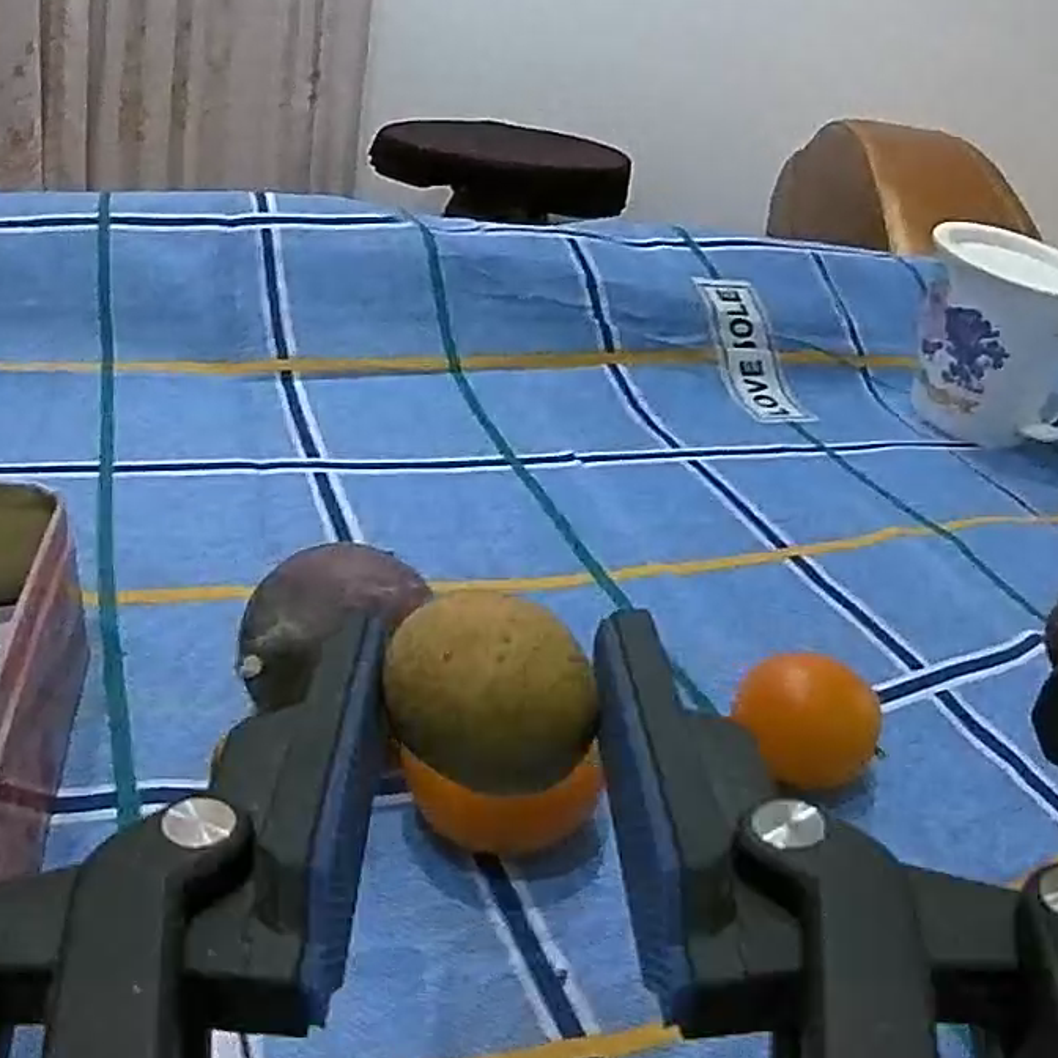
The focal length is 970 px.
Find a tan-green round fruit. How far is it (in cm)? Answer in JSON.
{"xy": [492, 701], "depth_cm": 10.5}
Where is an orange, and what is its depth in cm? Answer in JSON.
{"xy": [806, 709], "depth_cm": 22.1}
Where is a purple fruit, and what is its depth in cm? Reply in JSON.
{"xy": [334, 581], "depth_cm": 21.6}
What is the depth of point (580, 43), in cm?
254.5
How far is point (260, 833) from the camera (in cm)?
7.9
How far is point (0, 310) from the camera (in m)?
0.398
